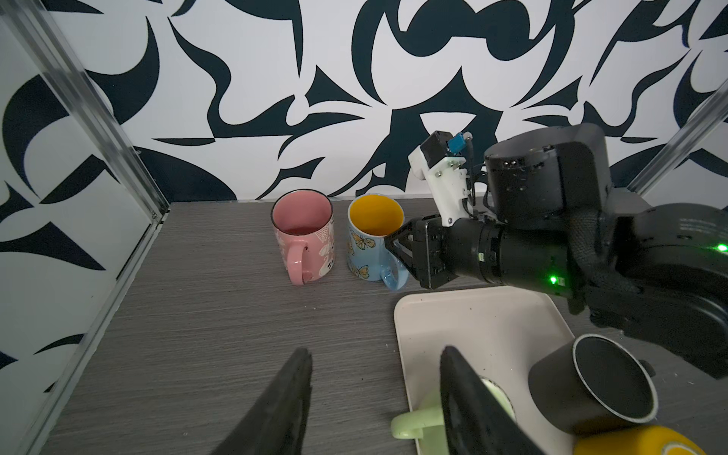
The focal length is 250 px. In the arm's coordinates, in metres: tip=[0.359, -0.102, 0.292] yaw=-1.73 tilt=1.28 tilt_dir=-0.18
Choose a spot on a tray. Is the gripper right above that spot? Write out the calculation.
Tray: at (472, 322)
Spot straight below the gripper: below the picture
Offset right in the picture ≈ 0.181 m
Offset up in the picture ≈ 0.150 m
Picture right, in the arm's axes = (cos(yaw), sin(yaw)) = (cos(-1.73), sin(-1.73)) = (-0.159, -0.987)
Picture up, in the arm's axes = (-sin(yaw), cos(yaw)) = (0.987, -0.159)
Move = offset right * picture right + offset up * picture up = 0.181 * (-0.159, -0.987) + 0.150 * (0.987, -0.159) = (0.119, -0.202) m
Target = tip + move = (0.359, -0.102) + (0.119, -0.202) = (0.478, -0.304) m
Length of the move = sqrt(0.119^2 + (-0.202)^2) = 0.234 m
Lined up (within 0.02 m)? 0.234 >= 0.02, so no
